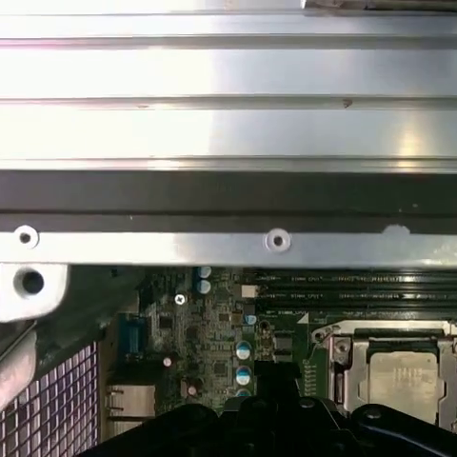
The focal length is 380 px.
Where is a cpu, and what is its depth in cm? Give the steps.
Position in the image: (405, 377)
Edges: (368, 367), (442, 391)
Size in pixels = √((442 − 368)² + (391 − 367)²) = 78 px
Actual size ≈ 4.7 cm
Depth = focal length × actual size / size in pixels = 380 × 4.7 / 78 = 22.9 cm
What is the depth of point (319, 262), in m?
0.075
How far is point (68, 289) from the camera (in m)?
0.078
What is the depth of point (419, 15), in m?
0.250
